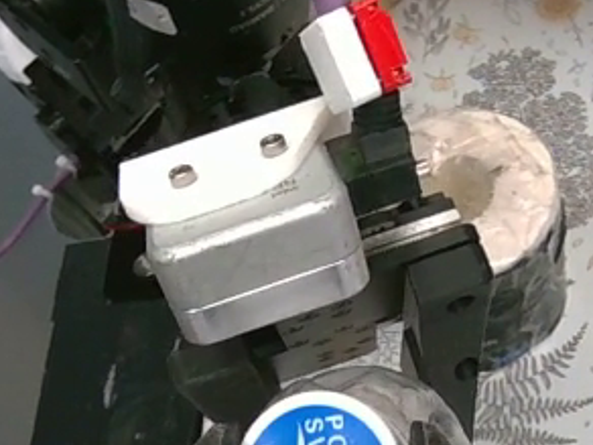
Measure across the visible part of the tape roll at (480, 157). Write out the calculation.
Real size: about 12.9 cm
Edges: (467, 111), (543, 341)
Size in the image = sqrt((543 - 467)^2 + (341 - 111)^2) = 242 px
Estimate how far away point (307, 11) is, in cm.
22.9
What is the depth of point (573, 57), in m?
0.528
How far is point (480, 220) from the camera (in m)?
0.372
